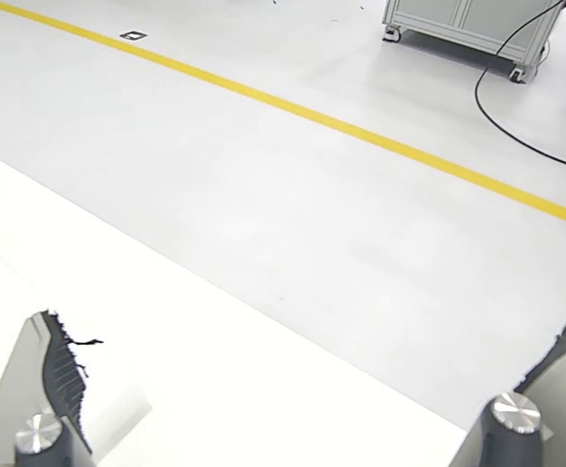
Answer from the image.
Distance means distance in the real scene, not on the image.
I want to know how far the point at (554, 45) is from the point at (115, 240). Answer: about 393.5cm
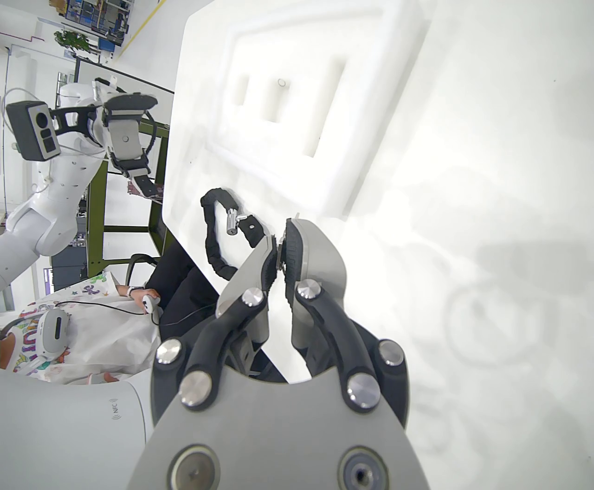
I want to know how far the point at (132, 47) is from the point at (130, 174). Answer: about 606.7cm
